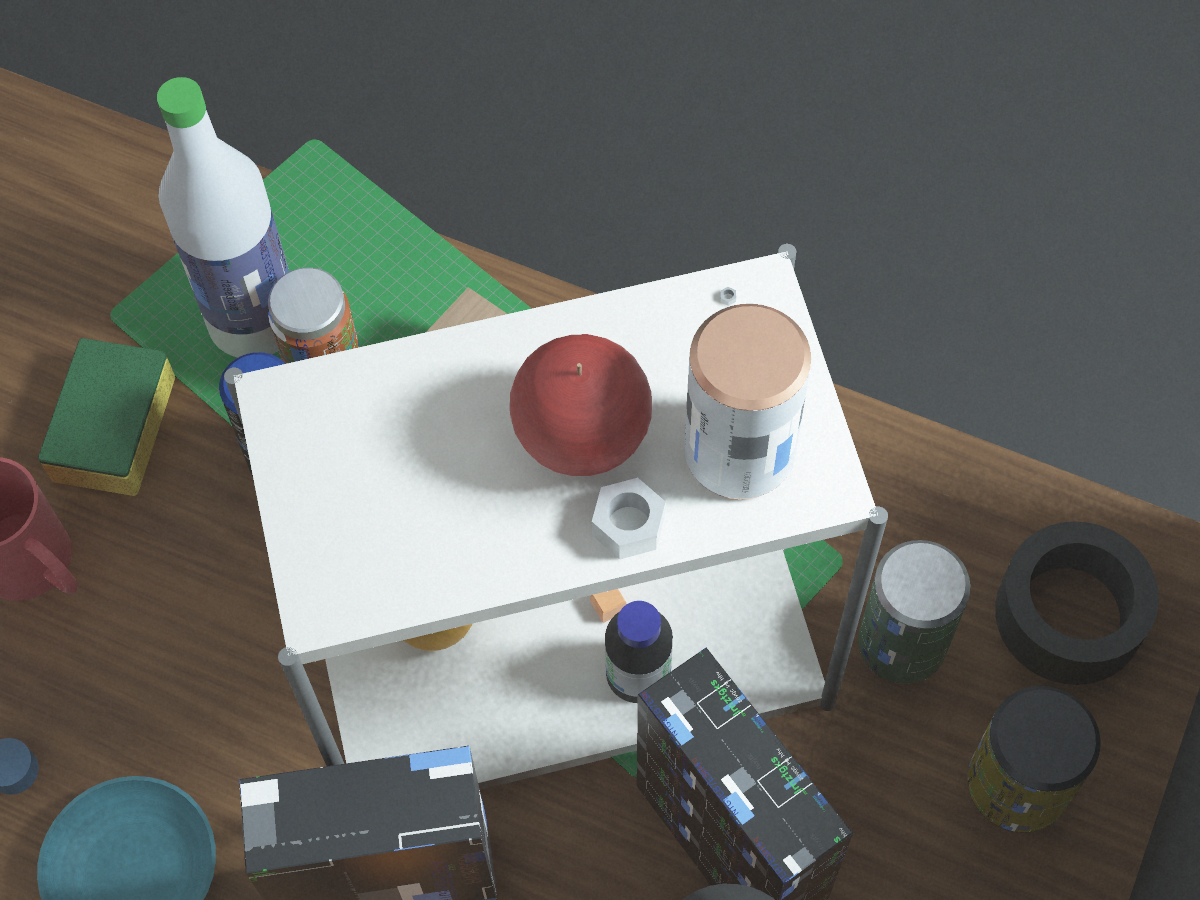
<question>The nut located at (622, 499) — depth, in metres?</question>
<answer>Close to 1.17 m.</answer>
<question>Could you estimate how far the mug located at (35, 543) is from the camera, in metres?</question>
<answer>Depth: 1.45 m.</answer>
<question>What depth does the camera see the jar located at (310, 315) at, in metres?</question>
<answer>It's about 1.49 m away.</answer>
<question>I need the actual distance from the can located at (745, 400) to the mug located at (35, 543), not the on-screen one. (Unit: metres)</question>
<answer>approx 0.62 m</answer>
